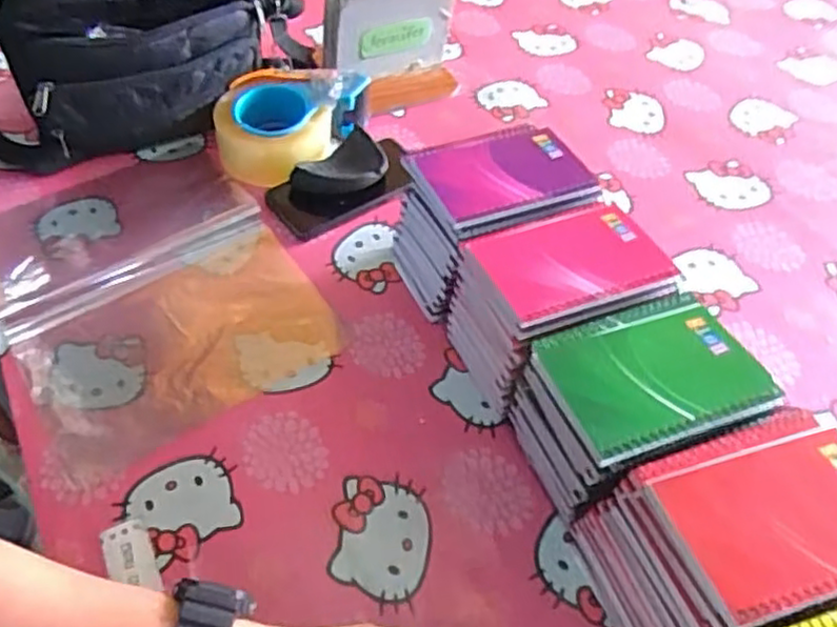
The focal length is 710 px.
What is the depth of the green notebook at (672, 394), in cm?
45.4
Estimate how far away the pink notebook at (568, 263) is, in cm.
51.7
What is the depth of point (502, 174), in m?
0.573
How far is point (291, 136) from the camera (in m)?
0.720
